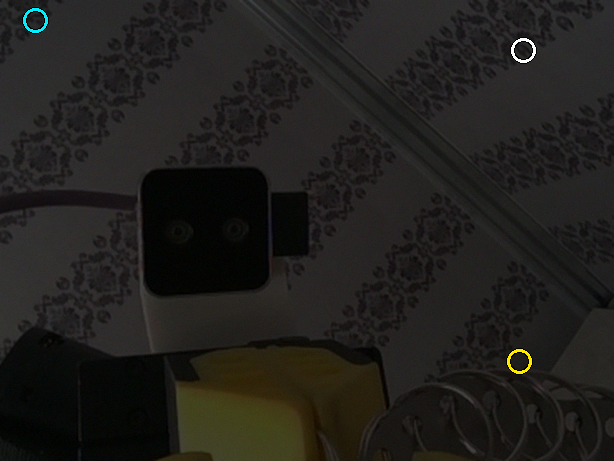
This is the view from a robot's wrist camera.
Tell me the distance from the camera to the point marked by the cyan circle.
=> About 728mm.
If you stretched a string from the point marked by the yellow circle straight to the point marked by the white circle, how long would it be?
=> About 419mm.
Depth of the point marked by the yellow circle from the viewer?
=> About 820mm.
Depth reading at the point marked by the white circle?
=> About 562mm.
